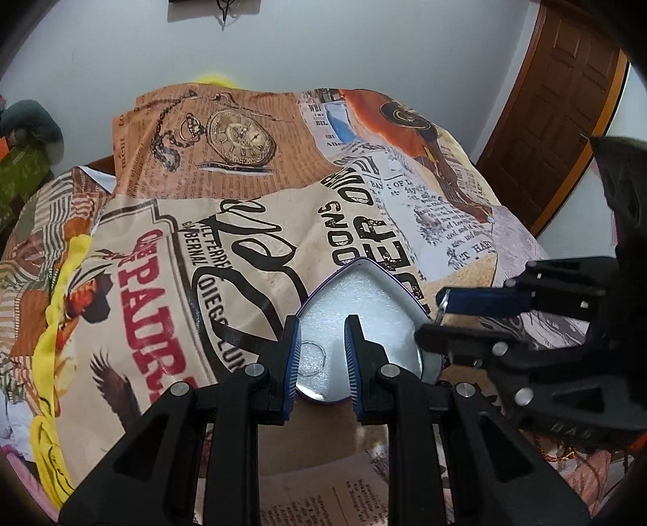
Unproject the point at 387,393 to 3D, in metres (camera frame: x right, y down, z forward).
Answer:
(0.020, 0.043, 0.070)

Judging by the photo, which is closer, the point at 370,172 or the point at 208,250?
the point at 208,250

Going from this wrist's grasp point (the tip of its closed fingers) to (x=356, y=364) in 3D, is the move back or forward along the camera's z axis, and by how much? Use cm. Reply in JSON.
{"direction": "back", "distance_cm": 4.5}

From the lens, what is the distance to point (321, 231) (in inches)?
8.36

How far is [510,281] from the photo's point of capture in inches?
4.56

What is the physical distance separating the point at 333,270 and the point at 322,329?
59 millimetres

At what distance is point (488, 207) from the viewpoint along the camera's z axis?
0.356 metres

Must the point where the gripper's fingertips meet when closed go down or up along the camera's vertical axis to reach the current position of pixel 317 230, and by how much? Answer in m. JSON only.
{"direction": "up", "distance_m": 0.060}

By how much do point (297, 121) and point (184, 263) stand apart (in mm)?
453

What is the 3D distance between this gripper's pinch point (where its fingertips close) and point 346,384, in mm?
41

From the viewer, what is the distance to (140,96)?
0.347m

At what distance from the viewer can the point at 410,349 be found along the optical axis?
0.151m

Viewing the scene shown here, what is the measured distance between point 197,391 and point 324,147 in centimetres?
48.3

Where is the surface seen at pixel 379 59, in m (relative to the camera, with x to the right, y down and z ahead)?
(0.305, -1.104, 1.005)

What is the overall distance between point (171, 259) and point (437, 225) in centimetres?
25.6

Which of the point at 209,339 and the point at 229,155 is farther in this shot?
the point at 229,155

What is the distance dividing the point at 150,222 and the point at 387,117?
1.831 ft

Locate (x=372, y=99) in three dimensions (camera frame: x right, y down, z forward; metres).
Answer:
(0.130, -0.433, 0.558)

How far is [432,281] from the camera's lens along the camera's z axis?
212 millimetres

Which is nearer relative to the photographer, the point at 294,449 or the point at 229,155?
the point at 294,449

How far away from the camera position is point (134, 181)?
255 mm

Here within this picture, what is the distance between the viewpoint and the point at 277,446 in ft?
0.392

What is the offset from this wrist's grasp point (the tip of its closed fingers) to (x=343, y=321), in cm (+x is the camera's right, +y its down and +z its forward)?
(1.3, 0.4, 2.7)

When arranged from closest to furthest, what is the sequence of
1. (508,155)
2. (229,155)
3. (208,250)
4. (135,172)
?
(208,250) → (135,172) → (229,155) → (508,155)

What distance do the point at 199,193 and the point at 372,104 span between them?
49.9 cm

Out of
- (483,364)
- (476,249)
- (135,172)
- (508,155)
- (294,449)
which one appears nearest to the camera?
(483,364)

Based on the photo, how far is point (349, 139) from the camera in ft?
1.625
